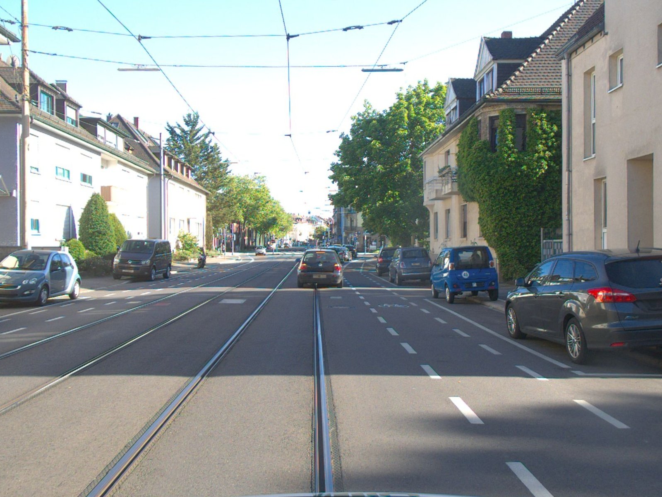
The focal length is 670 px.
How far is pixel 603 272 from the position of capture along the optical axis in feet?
28.9

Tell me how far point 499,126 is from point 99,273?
21.1m

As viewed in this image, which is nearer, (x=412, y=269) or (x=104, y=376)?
(x=104, y=376)

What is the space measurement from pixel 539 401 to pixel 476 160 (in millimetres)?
20583

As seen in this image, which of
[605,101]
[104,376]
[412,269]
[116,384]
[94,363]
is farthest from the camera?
[412,269]

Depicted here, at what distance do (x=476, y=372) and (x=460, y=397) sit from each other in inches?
60.2

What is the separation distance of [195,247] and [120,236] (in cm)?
2610

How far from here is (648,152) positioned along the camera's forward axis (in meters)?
14.2

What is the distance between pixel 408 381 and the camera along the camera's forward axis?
7664mm

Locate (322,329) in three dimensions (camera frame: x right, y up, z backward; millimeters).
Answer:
(-168, -1443, -12453)

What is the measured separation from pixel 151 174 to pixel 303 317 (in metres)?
41.4

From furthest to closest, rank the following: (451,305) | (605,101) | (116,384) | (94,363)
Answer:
(451,305)
(605,101)
(94,363)
(116,384)

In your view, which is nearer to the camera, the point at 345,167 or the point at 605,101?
the point at 605,101

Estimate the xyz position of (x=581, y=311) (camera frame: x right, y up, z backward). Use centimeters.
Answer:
(337, -81, -899)

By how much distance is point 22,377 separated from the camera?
8.03 metres

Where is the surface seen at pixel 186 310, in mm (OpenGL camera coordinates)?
(-3459, -1422, -16003)

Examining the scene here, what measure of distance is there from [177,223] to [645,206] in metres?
54.1

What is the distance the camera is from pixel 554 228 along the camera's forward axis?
26598 millimetres

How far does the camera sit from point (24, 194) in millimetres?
30281

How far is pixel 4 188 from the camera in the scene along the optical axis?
2972cm

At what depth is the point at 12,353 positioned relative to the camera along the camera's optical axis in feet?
32.9

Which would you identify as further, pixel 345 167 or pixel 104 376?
pixel 345 167

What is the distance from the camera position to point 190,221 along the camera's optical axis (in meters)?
71.3
